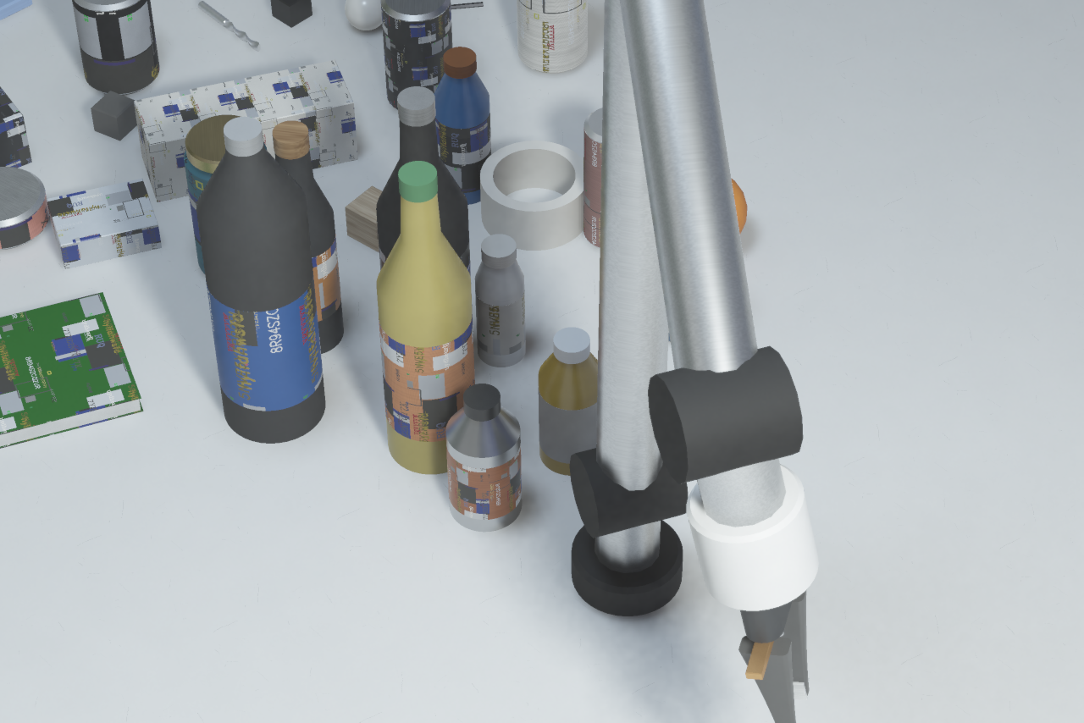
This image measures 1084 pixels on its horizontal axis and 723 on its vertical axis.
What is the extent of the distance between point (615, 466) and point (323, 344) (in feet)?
1.335

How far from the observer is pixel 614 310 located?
1889mm

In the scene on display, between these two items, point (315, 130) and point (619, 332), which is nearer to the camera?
point (619, 332)

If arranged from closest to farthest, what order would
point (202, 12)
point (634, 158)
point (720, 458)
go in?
point (720, 458) < point (634, 158) < point (202, 12)

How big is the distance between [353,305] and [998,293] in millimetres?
580

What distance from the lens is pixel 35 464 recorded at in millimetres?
2228

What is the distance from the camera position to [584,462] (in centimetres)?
202.6

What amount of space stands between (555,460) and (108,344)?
16.34 inches

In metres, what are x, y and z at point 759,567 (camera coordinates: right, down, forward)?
(0.134, 0.127, 1.626)

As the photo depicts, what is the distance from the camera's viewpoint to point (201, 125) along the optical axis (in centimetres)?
231.5

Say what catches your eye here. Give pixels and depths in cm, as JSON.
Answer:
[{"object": "box", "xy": [257, 99], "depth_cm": 246.1}, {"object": "can", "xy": [415, 43], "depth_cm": 248.5}]

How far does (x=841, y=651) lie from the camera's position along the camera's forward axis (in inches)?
81.74

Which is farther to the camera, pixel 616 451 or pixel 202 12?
pixel 202 12

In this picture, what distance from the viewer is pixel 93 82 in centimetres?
257.4

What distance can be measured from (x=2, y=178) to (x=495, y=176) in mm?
458

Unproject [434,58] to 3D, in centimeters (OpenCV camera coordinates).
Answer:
(-10.3, -28.8, 250.3)

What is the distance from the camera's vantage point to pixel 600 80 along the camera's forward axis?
259.0 cm

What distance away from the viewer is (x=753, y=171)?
2.490m
